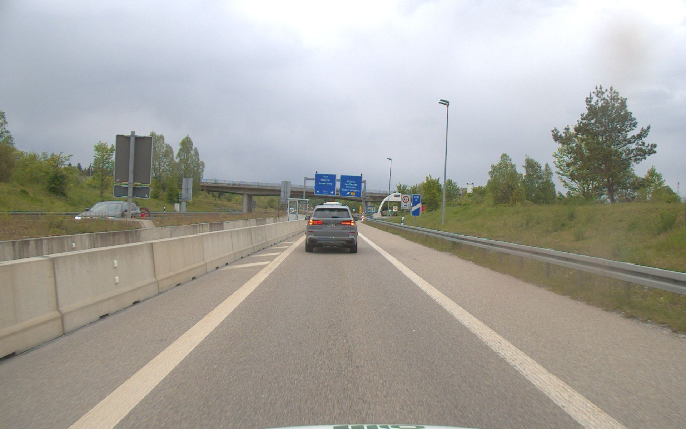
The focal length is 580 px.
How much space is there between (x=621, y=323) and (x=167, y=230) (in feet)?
54.7

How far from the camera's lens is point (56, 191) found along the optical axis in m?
59.5

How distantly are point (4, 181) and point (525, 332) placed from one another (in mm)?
62470

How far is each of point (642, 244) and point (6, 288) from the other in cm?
1639

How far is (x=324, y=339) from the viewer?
700 centimetres

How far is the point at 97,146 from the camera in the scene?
241 ft

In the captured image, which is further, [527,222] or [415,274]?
[527,222]

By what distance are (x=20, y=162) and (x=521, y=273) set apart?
66.8m

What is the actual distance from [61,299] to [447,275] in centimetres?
970

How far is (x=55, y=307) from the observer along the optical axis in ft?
22.3

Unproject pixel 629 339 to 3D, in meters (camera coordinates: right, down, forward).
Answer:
(3.49, 1.53, 7.17)

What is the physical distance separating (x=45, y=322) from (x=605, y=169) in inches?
1450

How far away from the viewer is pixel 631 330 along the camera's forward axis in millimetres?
7833

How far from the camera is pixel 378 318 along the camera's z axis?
8.50 metres

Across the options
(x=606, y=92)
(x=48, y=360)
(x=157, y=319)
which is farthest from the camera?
(x=606, y=92)

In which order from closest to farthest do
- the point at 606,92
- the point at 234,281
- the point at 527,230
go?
the point at 234,281
the point at 527,230
the point at 606,92

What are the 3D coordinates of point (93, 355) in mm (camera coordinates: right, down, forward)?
(-2704, 1453, 6105)

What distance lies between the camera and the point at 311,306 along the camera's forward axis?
9464 mm

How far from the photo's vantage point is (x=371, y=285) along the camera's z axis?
12.2 metres

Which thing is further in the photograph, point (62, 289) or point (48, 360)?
point (62, 289)

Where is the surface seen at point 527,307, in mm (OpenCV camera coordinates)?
(2998, 1540, 9649)

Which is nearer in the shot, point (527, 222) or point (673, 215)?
point (673, 215)

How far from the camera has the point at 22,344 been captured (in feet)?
19.4
